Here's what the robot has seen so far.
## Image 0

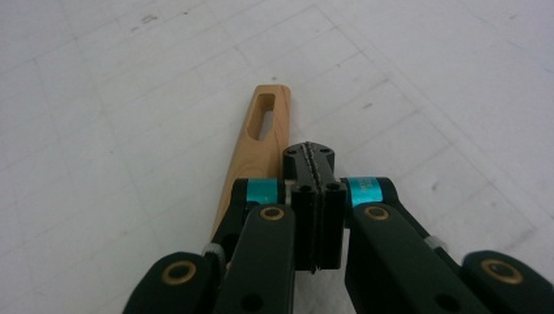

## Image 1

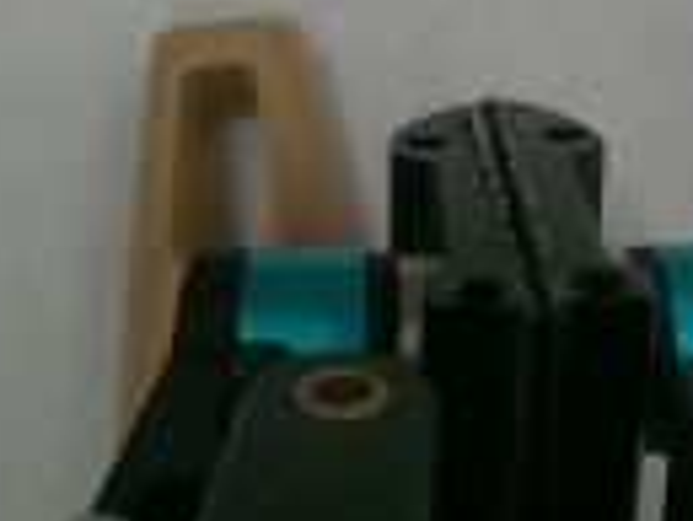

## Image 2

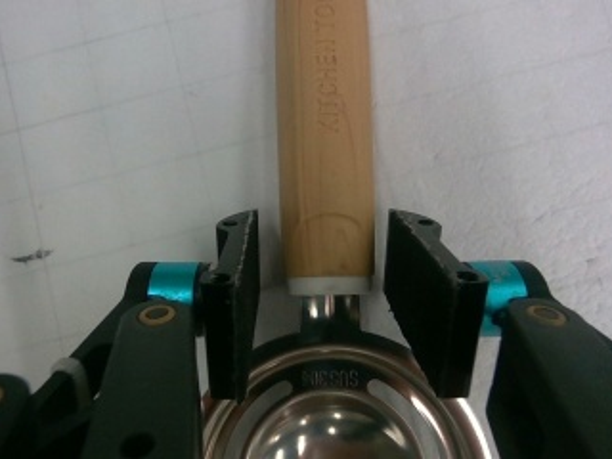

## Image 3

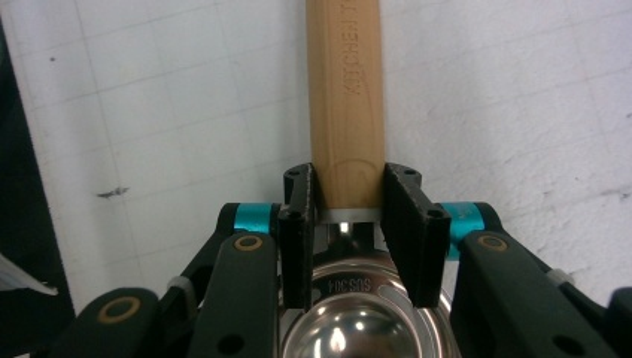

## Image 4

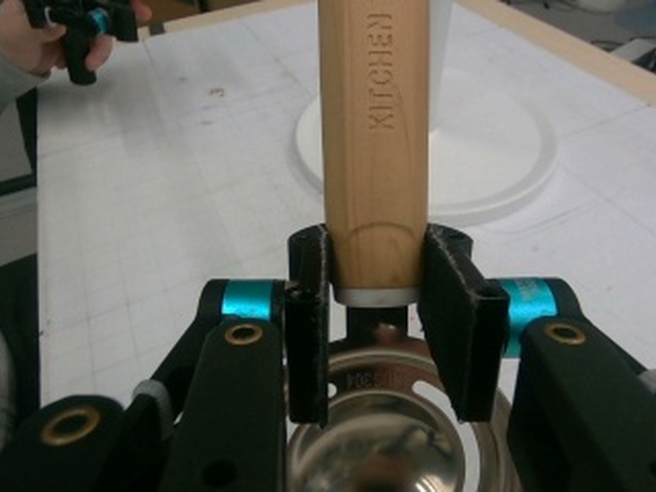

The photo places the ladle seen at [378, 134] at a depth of 8.7cm.
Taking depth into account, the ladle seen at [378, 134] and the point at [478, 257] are 21.4cm apart.
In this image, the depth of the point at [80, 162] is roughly 37.7cm.
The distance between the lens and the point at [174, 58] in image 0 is 14.3cm.
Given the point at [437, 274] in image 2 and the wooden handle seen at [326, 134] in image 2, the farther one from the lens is the wooden handle seen at [326, 134] in image 2.
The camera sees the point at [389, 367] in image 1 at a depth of 7.2cm.
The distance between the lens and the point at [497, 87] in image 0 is 12.1cm.
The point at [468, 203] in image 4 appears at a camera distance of 29.7cm.
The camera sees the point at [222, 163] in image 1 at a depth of 12.4cm.
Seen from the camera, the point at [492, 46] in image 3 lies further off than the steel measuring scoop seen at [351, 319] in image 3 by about 2.7cm.
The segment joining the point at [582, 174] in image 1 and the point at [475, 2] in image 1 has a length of 4.1cm.
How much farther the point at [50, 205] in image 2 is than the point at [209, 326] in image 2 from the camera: 4.3cm.
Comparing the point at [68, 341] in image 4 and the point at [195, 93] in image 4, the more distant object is the point at [195, 93] in image 4.
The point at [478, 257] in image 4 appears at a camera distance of 28.2cm.
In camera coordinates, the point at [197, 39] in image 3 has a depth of 11.3cm.
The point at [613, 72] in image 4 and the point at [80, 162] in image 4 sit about 52.5cm from each other.
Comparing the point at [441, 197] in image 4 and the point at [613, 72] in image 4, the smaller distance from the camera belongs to the point at [441, 197] in image 4.
